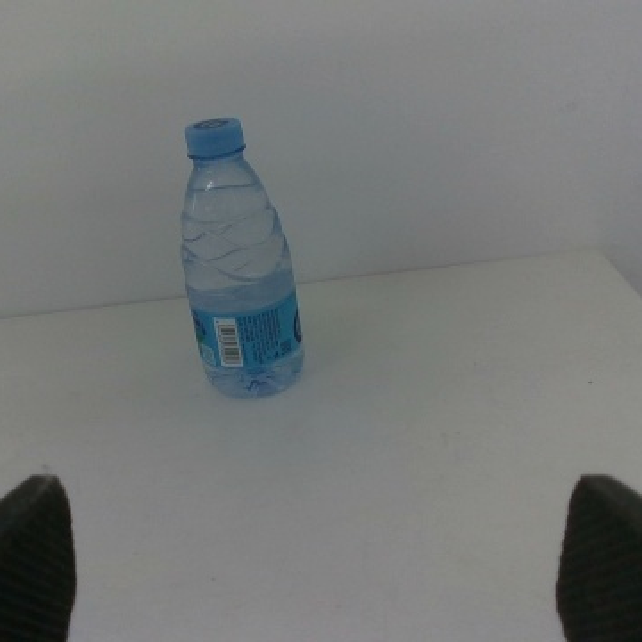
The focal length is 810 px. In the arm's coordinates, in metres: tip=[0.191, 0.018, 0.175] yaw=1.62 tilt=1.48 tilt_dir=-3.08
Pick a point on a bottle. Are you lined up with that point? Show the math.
Bottle: at (236, 252)
Going straight down, the gripper lands: below the picture
Error right in the picture ≈ -0.039 m
Error up in the picture ≈ 0.329 m
Picture right, in the arm's axes = (cos(yaw), sin(yaw)) = (cos(1.62), sin(1.62)) = (-0.049, 0.999)
Picture up, in the arm's axes = (-sin(yaw), cos(yaw)) = (-0.999, -0.049)
Move = error right × picture right + error up × picture up = -0.039 × (-0.049, 0.999) + 0.329 × (-0.999, -0.049) = (-0.327, -0.055) m
Goal = tip + move = (0.191, 0.018) + (-0.327, -0.055) = (-0.136, -0.037) m
Length of the move = √((-0.327)² + (-0.055)²) = 0.332 m
Lined up (within 0.02 m)? 0.332 ≥ 0.02, so no
